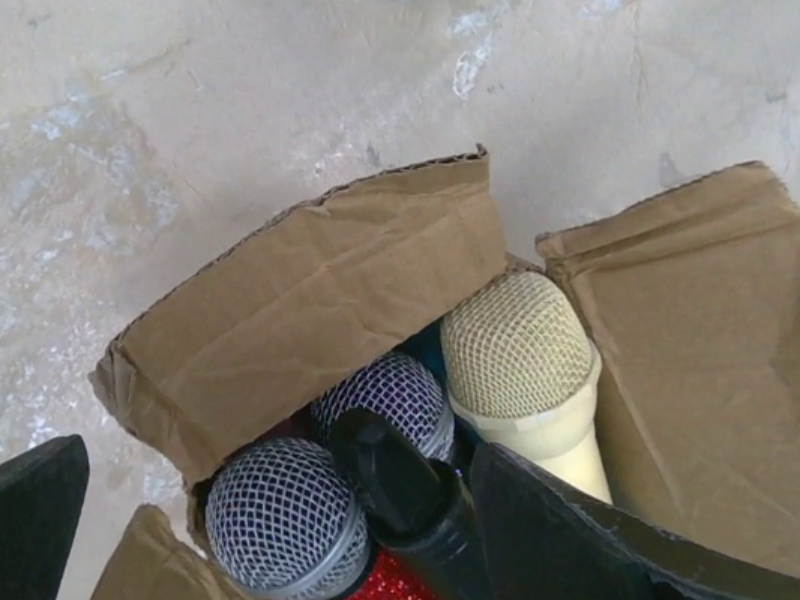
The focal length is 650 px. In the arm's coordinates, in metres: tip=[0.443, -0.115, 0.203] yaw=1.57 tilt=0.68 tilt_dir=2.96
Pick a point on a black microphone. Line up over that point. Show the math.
Black microphone: at (410, 489)
Going straight down, the gripper lands at: (266, 413)
Error right in the image ≈ 0.039 m
Error up in the image ≈ -0.020 m
Image right, in the arm's axes = (cos(yaw), sin(yaw)) = (cos(1.57), sin(1.57)) = (0.001, 1.000)
Image up, in the arm's axes = (-sin(yaw), cos(yaw)) = (-1.000, 0.001)
Move = error right × image right + error up × image up = 0.039 × (0.001, 1.000) + (-0.020) × (-1.000, 0.001) = (0.020, 0.039) m
Target = tip + move = (0.443, -0.115) + (0.020, 0.039) = (0.463, -0.076) m
Length of the move = √(0.020² + 0.039²) = 0.044 m
Lined up before the move (within 0.02 m)? 0.044 ≥ 0.02, so no
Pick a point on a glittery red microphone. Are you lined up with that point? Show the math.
Glittery red microphone: at (294, 549)
Going straight down, the gripper lands at: (266, 413)
Error right in the image ≈ 0.008 m
Error up in the image ≈ -0.039 m
Image right, in the arm's axes = (cos(yaw), sin(yaw)) = (cos(1.57), sin(1.57)) = (0.001, 1.000)
Image up, in the arm's axes = (-sin(yaw), cos(yaw)) = (-1.000, 0.001)
Move = error right × image right + error up × image up = 0.008 × (0.001, 1.000) + (-0.039) × (-1.000, 0.001) = (0.039, 0.008) m
Target = tip + move = (0.443, -0.115) + (0.039, 0.008) = (0.482, -0.107) m
Length of the move = √(0.039² + 0.008²) = 0.040 m
Lined up (within 0.02 m)? 0.040 ≥ 0.02, so no
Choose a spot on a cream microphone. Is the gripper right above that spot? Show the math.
Cream microphone: at (520, 354)
Going straight down, the gripper lands at: (266, 413)
Error right in the image ≈ 0.074 m
Error up in the image ≈ 0.015 m
Image right, in the arm's axes = (cos(yaw), sin(yaw)) = (cos(1.57), sin(1.57)) = (0.001, 1.000)
Image up, in the arm's axes = (-sin(yaw), cos(yaw)) = (-1.000, 0.001)
Move = error right × image right + error up × image up = 0.074 × (0.001, 1.000) + 0.015 × (-1.000, 0.001) = (-0.015, 0.074) m
Target = tip + move = (0.443, -0.115) + (-0.015, 0.074) = (0.428, -0.041) m
Length of the move = √((-0.015)² + 0.074²) = 0.076 m
Lined up (within 0.02 m)? 0.076 ≥ 0.02, so no
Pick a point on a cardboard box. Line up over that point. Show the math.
Cardboard box: at (688, 275)
Going straight down, the gripper lands at: (266, 413)
Error right in the image ≈ 0.118 m
Error up in the image ≈ 0.039 m
Image right, in the arm's axes = (cos(yaw), sin(yaw)) = (cos(1.57), sin(1.57)) = (0.001, 1.000)
Image up, in the arm's axes = (-sin(yaw), cos(yaw)) = (-1.000, 0.001)
Move = error right × image right + error up × image up = 0.118 × (0.001, 1.000) + 0.039 × (-1.000, 0.001) = (-0.039, 0.118) m
Target = tip + move = (0.443, -0.115) + (-0.039, 0.118) = (0.404, 0.003) m
Length of the move = √((-0.039)² + 0.118²) = 0.124 m
Lined up before the move (within 0.02 m)? 0.124 ≥ 0.02, so no
